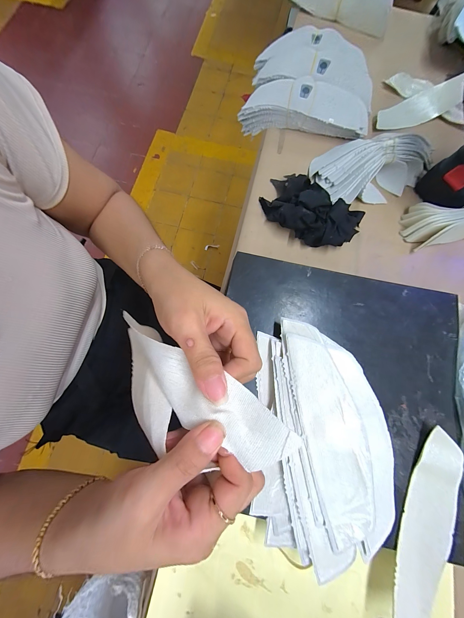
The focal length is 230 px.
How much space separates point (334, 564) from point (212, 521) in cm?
17.1

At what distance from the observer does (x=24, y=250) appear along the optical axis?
17.8 centimetres

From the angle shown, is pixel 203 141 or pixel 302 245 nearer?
pixel 302 245

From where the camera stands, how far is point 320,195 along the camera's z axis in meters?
0.320

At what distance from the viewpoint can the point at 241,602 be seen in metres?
0.243

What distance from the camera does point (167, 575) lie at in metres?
0.247

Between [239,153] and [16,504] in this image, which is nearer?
[16,504]

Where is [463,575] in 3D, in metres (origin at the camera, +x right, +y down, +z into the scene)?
(0.258, 0.296, 0.262)

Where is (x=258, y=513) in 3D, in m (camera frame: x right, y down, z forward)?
(0.027, 0.213, 0.243)

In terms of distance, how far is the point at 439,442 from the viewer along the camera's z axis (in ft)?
0.826

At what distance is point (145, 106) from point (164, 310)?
1938 millimetres

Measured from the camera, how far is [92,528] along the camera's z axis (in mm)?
132

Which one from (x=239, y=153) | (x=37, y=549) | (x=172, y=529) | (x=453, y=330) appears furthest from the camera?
(x=239, y=153)

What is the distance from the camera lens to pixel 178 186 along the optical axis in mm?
1206

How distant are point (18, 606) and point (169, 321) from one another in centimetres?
144.9

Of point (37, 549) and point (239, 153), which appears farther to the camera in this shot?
point (239, 153)

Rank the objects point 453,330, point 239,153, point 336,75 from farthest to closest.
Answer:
1. point 239,153
2. point 336,75
3. point 453,330

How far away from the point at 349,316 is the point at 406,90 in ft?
1.530

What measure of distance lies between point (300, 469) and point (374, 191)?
408 mm

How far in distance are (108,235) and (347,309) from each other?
12.41 inches

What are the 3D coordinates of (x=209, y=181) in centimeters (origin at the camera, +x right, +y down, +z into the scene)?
(-12.6, -70.6, 122.5)

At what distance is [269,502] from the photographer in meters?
0.239

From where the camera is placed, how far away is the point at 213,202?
1193mm
